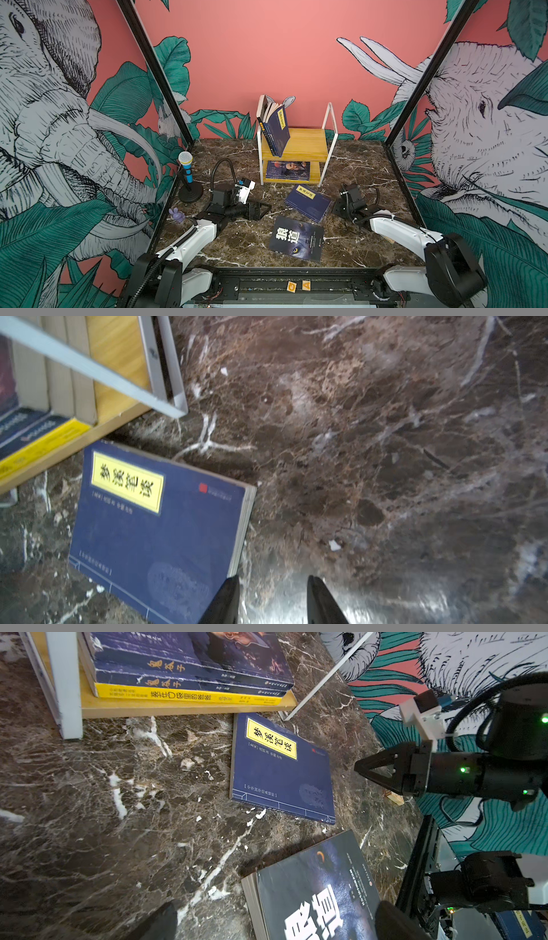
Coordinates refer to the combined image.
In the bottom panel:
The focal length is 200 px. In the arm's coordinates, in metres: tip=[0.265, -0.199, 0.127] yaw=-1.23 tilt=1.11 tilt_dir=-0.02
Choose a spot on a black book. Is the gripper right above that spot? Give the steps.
Black book: pixel (313, 919)
Going straight down, the gripper lands at: (194, 919)
Offset right in the image ≈ 0.127 m
Offset up in the image ≈ -0.001 m
Image right, in the arm's axes = (cos(yaw), sin(yaw)) = (cos(-1.23), sin(-1.23)) = (0.334, -0.942)
Image up, in the arm's axes = (-sin(yaw), cos(yaw)) = (0.942, 0.334)
Move = offset right · image right + offset up · image up = 0.127 · (0.334, -0.942) + (-0.001) · (0.942, 0.334) = (0.041, -0.120) m
Target = tip + move = (0.265, -0.199) + (0.041, -0.120) = (0.306, -0.319) m
Distance to move = √(0.041² + (-0.120)²) = 0.127 m
Lined up (within 0.02 m)? 0.127 ≥ 0.02, so no
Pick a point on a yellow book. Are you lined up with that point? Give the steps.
Yellow book: pixel (183, 695)
Going straight down, the gripper lands at: (194, 919)
Offset right in the image ≈ -0.057 m
Offset up in the image ≈ 0.176 m
Image right, in the arm's axes = (cos(yaw), sin(yaw)) = (cos(-1.23), sin(-1.23)) = (0.334, -0.942)
Image up, in the arm's axes = (-sin(yaw), cos(yaw)) = (0.942, 0.334)
Move = offset right · image right + offset up · image up = -0.057 · (0.334, -0.942) + 0.176 · (0.942, 0.334) = (0.147, 0.112) m
Target = tip + move = (0.265, -0.199) + (0.147, 0.112) = (0.412, -0.087) m
Distance to move = √(0.147² + 0.112²) = 0.185 m
Lined up (within 0.02 m)? 0.185 ≥ 0.02, so no
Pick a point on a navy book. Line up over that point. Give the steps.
Navy book: pixel (278, 771)
Going straight down, the gripper lands at: (194, 919)
Offset right in the image ≈ 0.085 m
Offset up in the image ≈ 0.174 m
Image right, in the arm's axes = (cos(yaw), sin(yaw)) = (cos(-1.23), sin(-1.23)) = (0.334, -0.942)
Image up, in the arm's axes = (-sin(yaw), cos(yaw)) = (0.942, 0.334)
Move = offset right · image right + offset up · image up = 0.085 · (0.334, -0.942) + 0.174 · (0.942, 0.334) = (0.192, -0.022) m
Target = tip + move = (0.265, -0.199) + (0.192, -0.022) = (0.457, -0.221) m
Distance to move = √(0.192² + (-0.022)²) = 0.193 m
Lined up to begin with (within 0.02 m)? 0.193 ≥ 0.02, so no
